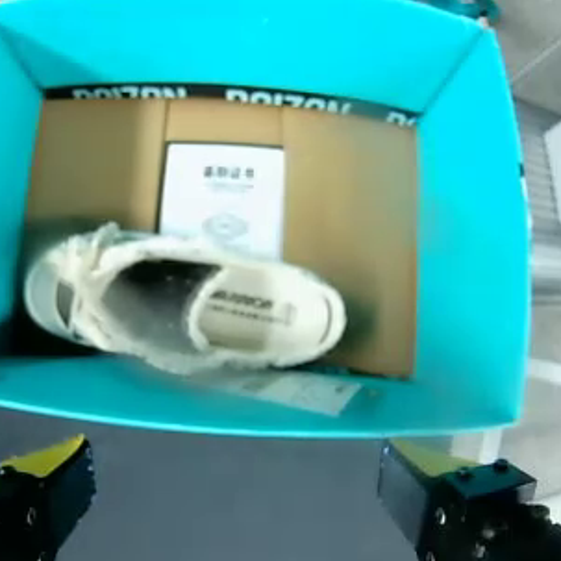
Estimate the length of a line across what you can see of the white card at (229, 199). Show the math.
Physical size ≈ 11.1 cm
Edge pixels: (162, 195), (284, 203)
Size in pixels = √((284 − 162)² + (203 − 195)²) = 122 px
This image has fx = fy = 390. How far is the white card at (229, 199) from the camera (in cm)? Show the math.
Depth = focal length × physical size / size in pixels = 390 × 11.1 / 122 = 35.5 cm
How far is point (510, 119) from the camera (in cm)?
19.9
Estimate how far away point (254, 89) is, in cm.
31.6
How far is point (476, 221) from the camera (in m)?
0.252
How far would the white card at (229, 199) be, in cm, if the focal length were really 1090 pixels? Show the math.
Depth = focal length × physical size / size in pixels = 1090 × 11.1 / 122 = 99.2 cm
